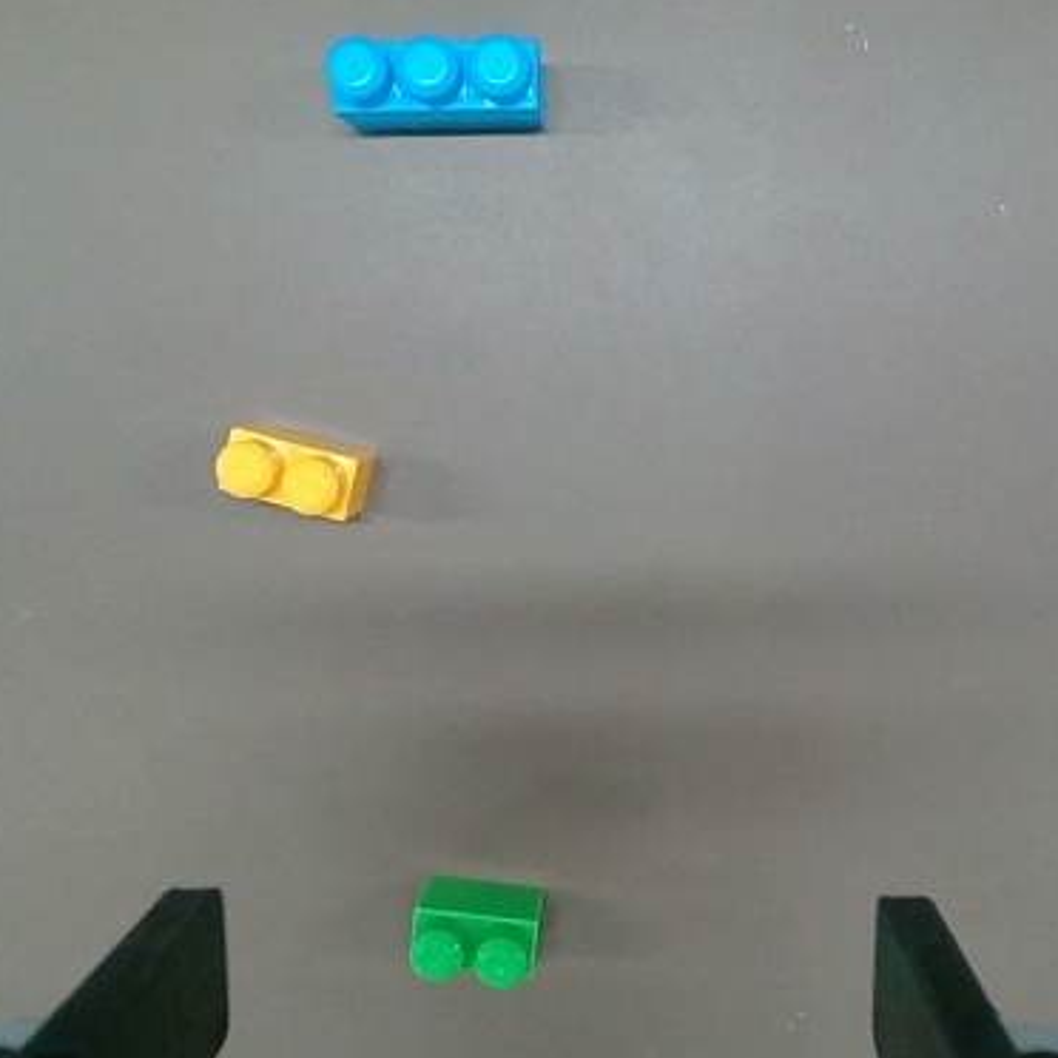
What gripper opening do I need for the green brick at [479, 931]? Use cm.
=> About 6.5 cm.
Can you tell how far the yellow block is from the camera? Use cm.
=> About 51.2 cm.
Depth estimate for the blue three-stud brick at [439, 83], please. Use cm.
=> About 48.7 cm.
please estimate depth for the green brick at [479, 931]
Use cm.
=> About 54.5 cm.
